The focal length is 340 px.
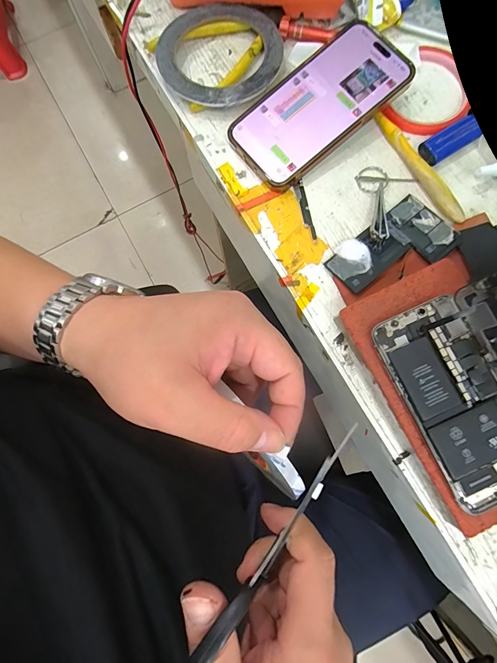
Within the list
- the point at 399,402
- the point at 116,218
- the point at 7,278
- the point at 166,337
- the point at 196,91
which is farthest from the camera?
the point at 116,218

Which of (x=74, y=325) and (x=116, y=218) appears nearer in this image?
(x=74, y=325)

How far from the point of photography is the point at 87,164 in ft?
4.038

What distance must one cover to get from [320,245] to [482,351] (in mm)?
150

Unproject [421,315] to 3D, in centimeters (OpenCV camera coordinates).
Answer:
(12.8, -1.2, 25.2)

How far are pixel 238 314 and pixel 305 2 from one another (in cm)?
34.4

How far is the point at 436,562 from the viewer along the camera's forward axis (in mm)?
386

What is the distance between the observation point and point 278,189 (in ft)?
1.015

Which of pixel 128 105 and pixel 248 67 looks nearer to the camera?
pixel 248 67

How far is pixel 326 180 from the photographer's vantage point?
0.316m

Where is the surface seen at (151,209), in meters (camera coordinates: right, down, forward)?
(-0.348, -0.435, 1.222)

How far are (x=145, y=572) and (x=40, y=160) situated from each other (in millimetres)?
1465

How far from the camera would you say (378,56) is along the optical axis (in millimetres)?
305

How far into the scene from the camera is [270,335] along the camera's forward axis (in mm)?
174

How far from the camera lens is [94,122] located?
1.256 meters

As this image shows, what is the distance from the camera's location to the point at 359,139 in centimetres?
32.2

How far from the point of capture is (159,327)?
164 millimetres

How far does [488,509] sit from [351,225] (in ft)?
0.786

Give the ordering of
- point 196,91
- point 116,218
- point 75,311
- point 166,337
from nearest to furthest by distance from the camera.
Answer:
1. point 166,337
2. point 75,311
3. point 196,91
4. point 116,218

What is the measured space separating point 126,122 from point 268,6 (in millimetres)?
1098

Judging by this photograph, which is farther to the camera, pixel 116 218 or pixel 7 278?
pixel 116 218

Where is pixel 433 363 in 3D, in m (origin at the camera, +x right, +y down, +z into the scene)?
(0.133, 0.023, 0.245)

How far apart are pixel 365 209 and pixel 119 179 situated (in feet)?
3.864
